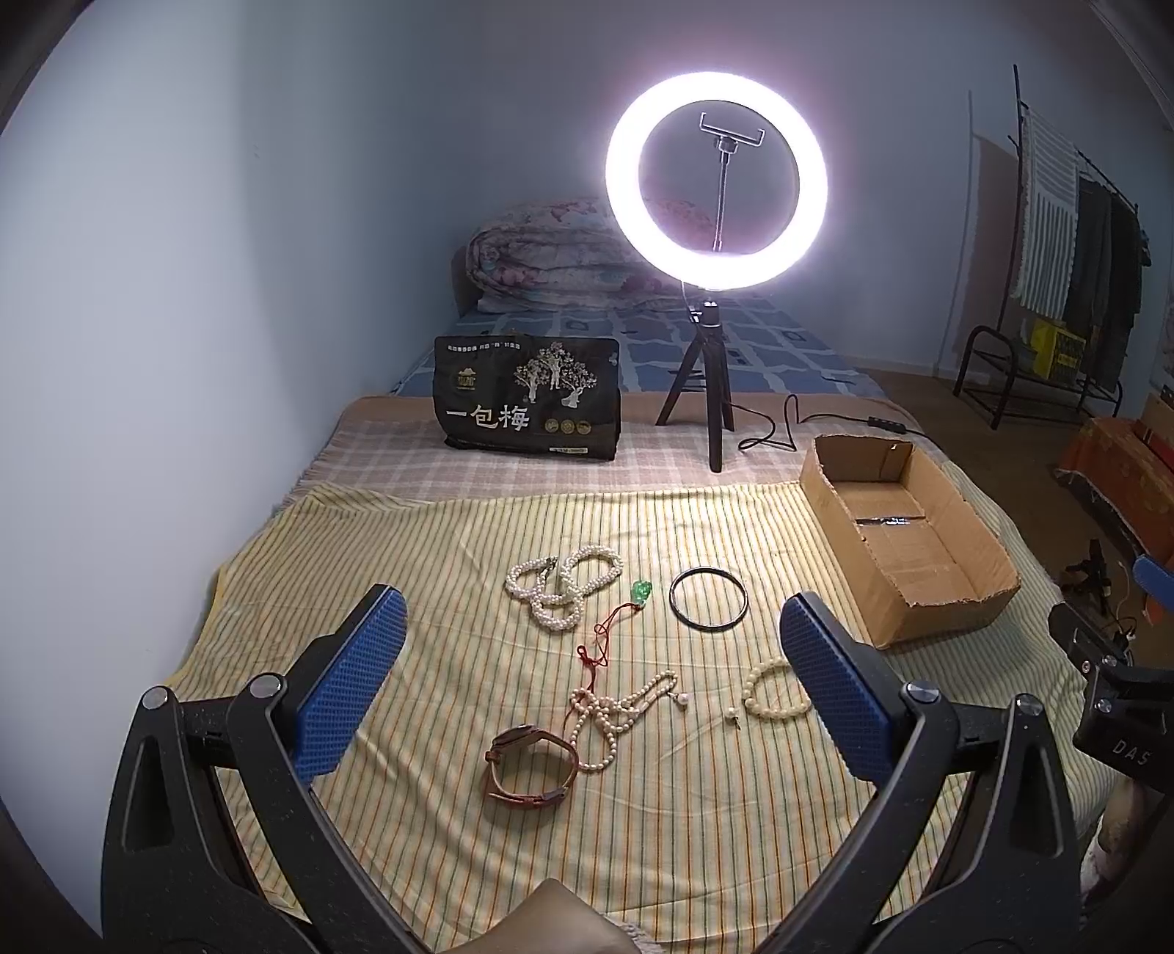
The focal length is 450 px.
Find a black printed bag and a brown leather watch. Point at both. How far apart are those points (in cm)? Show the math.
Black printed bag: pixel (503, 392), depth ≈ 54.9 cm
Brown leather watch: pixel (519, 737), depth ≈ 25.2 cm
Offset across the image ≈ 27.2 cm
Depth offset = 54.9 - 25.2 = 29.7 cm
Total distance = sqrt(offset across the image^2 + depth offset^2) = sqrt(27.2^2 + 29.7^2) = 40.3 cm
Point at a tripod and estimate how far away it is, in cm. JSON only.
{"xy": [706, 346], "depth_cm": 52.5}
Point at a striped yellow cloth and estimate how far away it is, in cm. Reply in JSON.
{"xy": [711, 823], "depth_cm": 21.3}
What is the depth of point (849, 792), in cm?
21.2
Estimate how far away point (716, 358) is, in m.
0.530
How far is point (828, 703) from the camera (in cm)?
7.6
